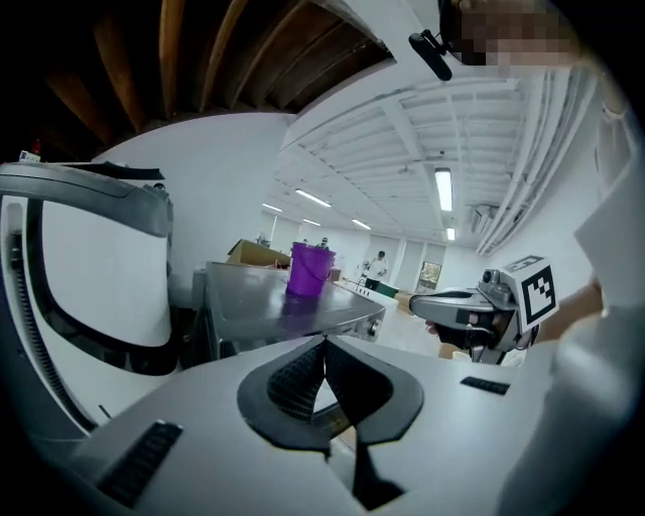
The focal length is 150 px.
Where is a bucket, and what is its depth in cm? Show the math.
Position in the image: (309, 270)
Endpoints: (291, 267), (328, 275)
Apparent size = √((328 − 291)² + (275 − 267)²) = 38 px
Physical size ≈ 12.8 cm
Distance = focal length × physical size ÷ apparent size = 150 × 12.8 ÷ 38 = 50.5 cm
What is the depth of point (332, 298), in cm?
55.6
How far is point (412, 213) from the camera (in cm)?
367.8
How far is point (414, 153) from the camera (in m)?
1.459
